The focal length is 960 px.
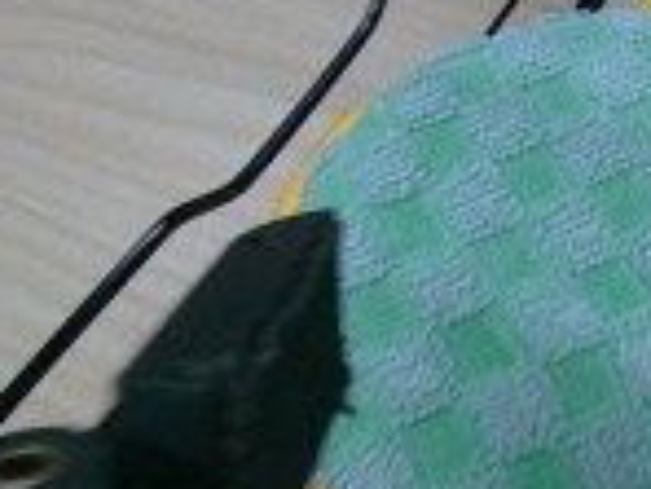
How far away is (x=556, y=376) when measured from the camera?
0.419ft

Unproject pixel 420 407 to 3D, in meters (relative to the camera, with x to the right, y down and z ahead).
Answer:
(0.013, 0.022, 0.133)

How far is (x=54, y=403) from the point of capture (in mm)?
228

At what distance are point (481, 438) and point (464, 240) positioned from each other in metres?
0.030

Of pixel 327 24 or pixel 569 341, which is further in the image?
pixel 327 24

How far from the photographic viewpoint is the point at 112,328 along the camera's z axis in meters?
0.234

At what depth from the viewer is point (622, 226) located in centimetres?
13.6

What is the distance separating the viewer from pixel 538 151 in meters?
0.148

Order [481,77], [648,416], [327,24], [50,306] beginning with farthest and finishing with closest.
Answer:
[327,24] > [50,306] > [481,77] > [648,416]

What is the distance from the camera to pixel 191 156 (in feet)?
0.846

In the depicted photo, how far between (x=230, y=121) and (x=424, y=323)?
14.0 cm

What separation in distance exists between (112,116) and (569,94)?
152 mm

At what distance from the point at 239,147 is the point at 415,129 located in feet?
0.345

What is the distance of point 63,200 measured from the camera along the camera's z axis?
260 mm

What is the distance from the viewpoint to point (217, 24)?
282 mm

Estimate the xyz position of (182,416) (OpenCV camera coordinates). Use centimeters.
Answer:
(-0.9, 1.2, 7.0)

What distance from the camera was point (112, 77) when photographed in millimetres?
280

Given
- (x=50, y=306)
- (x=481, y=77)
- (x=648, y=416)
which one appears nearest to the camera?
(x=648, y=416)

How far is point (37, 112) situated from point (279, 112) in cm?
6.8

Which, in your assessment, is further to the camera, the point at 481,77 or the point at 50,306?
the point at 50,306

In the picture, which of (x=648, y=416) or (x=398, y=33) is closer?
(x=648, y=416)

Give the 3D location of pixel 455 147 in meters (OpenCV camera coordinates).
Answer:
(0.021, -0.016, 0.153)
